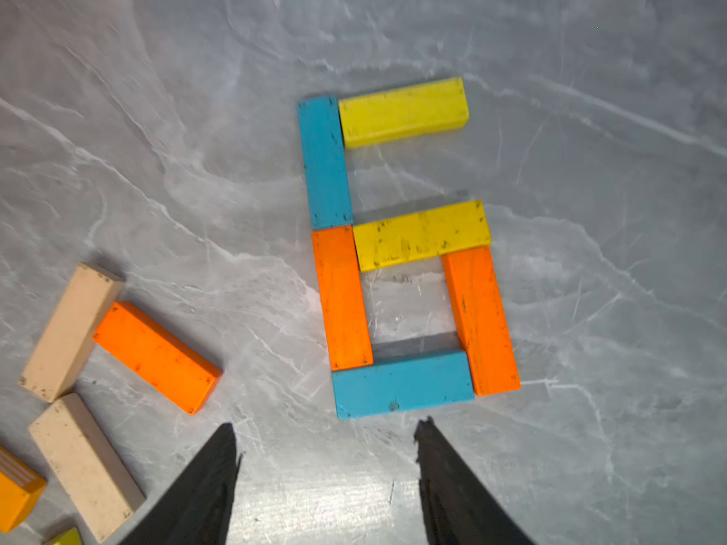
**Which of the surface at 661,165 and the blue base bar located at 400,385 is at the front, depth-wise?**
blue base bar located at 400,385

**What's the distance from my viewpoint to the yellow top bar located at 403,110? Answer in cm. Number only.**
22.4

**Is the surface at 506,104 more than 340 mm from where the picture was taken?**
Nope.

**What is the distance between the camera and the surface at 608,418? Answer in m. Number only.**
0.231

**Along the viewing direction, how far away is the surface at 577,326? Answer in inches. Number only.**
9.3

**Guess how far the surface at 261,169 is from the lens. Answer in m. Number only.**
0.228

